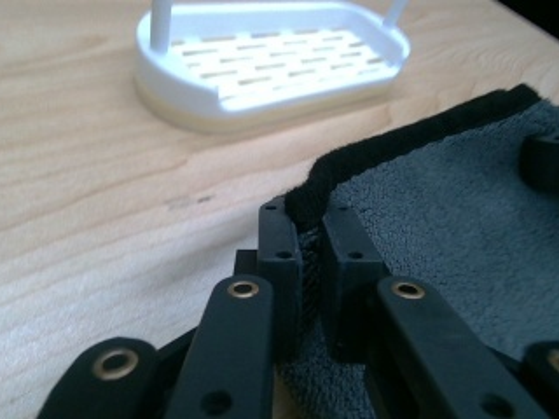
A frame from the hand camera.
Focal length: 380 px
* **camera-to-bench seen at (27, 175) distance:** 13.3 centimeters
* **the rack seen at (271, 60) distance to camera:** 20.6 centimeters
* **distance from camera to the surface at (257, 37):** 21.6 centimeters
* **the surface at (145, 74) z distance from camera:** 15.9 centimeters
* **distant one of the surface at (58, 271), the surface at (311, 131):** the surface at (311, 131)
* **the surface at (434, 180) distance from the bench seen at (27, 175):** 15.0 centimeters
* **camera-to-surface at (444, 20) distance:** 36.3 centimeters
